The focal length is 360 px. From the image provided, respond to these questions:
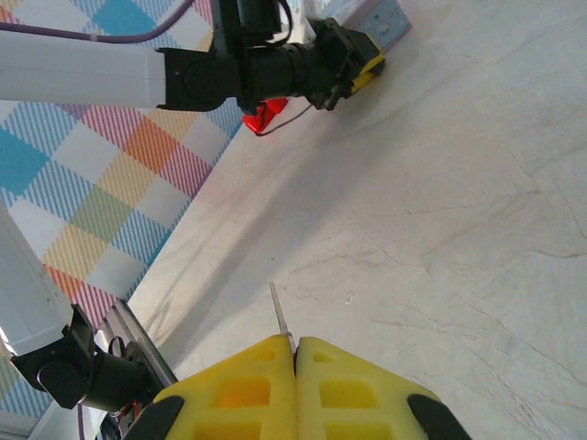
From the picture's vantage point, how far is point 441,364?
226mm

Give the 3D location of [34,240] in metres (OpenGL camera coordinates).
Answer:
(-0.471, -0.036, -0.660)

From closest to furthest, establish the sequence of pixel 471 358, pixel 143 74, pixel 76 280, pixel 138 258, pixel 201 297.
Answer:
pixel 471 358
pixel 143 74
pixel 201 297
pixel 76 280
pixel 138 258

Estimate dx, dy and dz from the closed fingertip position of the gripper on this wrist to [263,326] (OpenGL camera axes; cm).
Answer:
(-2.8, -7.3, -27.5)

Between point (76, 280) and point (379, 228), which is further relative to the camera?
point (76, 280)

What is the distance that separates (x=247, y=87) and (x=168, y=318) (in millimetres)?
351

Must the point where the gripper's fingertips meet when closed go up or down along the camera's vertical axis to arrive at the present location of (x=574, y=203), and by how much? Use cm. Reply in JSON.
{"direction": "up", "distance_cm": 4.6}

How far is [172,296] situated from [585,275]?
1.672 feet

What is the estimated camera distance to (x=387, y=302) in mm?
280

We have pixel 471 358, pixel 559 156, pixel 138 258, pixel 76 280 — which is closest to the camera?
pixel 471 358

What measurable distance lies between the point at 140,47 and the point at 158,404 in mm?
343

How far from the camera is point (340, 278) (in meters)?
0.330

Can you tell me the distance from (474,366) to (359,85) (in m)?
0.385

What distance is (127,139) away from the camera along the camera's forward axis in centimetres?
73.4

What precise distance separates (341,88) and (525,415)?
0.373 metres

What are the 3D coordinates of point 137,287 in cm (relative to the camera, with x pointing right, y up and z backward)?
(-32.7, -14.2, -77.1)

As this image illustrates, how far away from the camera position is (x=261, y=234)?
1.557 feet

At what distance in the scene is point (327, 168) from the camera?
1.473ft

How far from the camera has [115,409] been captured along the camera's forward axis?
1.438ft

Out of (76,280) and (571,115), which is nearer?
(571,115)

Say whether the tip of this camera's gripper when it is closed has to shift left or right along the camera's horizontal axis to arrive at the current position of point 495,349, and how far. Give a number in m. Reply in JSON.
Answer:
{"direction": "right", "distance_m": 0.120}

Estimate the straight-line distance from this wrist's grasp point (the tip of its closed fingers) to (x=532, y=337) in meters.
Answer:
0.174

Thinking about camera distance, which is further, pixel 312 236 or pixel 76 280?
pixel 76 280

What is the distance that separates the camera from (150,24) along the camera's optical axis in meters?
0.740

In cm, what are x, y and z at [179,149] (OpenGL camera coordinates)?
(-24.3, 15.8, -79.6)

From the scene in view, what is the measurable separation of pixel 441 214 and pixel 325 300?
0.125m

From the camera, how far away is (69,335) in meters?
0.390
